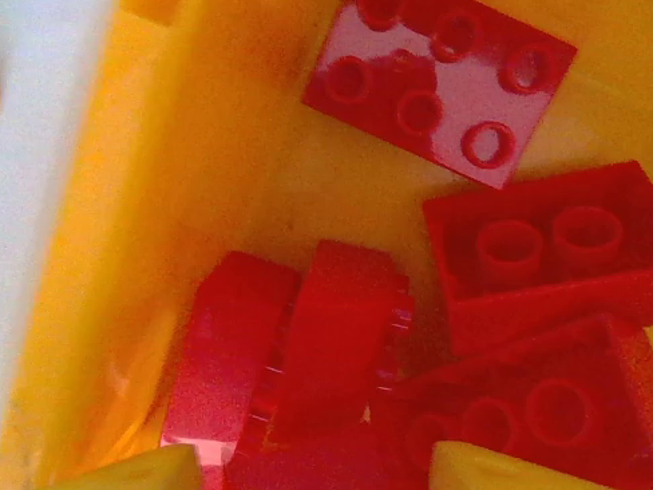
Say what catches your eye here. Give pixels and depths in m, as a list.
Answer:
- red legos (499, 251): 0.115 m

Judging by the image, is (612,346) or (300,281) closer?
(612,346)

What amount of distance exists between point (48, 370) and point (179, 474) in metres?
0.025

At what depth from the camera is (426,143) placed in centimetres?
11.0

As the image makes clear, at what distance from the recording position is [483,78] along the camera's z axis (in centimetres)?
10.7

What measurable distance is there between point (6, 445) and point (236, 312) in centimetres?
4.9

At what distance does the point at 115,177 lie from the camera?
0.208 feet

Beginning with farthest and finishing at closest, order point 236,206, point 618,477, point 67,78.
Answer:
point 236,206 > point 618,477 > point 67,78

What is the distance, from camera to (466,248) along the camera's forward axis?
0.391 feet

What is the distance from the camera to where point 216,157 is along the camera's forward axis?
0.293ft

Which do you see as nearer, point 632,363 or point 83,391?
point 83,391

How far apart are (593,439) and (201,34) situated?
0.098 m

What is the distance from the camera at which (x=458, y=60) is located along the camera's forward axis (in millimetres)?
106

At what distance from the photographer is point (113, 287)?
0.070 metres

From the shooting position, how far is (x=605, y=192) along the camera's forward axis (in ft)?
0.378

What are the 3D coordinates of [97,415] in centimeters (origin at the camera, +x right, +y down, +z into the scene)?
(-3.8, 2.8, 8.4)

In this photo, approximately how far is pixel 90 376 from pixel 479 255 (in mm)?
78

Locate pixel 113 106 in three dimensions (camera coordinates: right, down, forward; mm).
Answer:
(-25, -16, 62)
